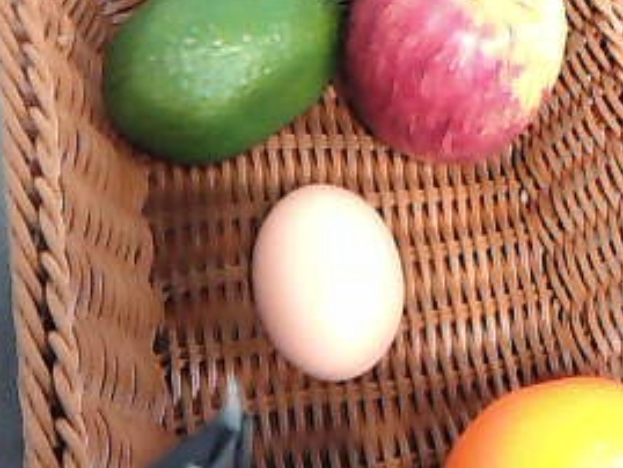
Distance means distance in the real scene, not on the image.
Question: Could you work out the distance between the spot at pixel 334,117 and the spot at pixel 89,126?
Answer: Around 4 inches.

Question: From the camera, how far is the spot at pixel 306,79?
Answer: Around 13 inches.

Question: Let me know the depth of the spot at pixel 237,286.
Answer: Around 13 inches.

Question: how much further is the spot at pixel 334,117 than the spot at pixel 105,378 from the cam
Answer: Around 4 inches.

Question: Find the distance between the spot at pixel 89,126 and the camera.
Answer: Around 13 inches.

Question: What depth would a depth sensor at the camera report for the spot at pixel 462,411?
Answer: Around 13 inches.

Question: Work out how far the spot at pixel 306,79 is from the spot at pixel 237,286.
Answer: Around 3 inches.

